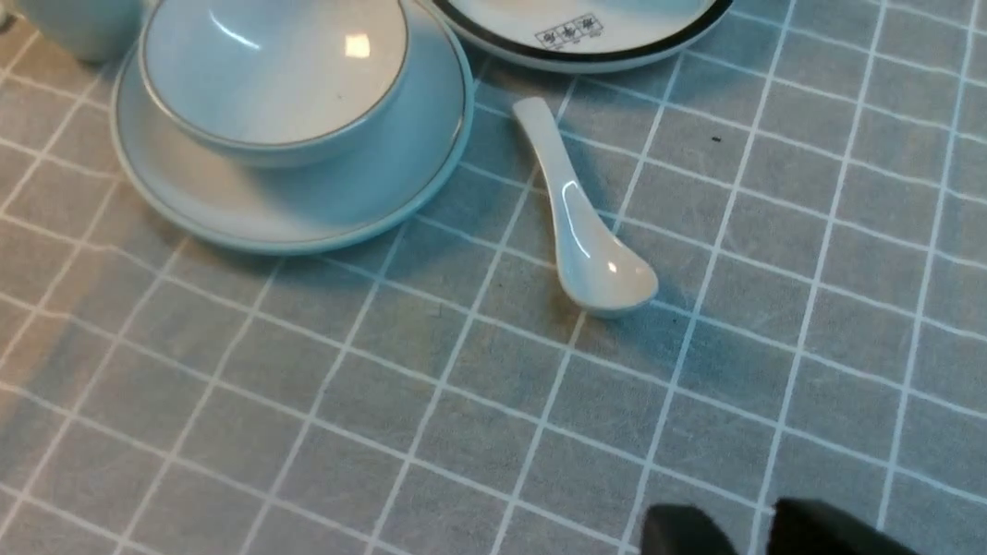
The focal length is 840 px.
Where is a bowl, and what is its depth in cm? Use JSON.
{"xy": [272, 72], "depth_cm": 40.1}
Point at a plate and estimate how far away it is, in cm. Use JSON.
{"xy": [313, 209], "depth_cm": 41.1}
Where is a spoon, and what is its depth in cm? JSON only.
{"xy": [604, 273], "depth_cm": 39.1}
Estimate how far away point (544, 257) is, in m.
0.41
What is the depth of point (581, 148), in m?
0.44
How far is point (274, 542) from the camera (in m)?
0.35
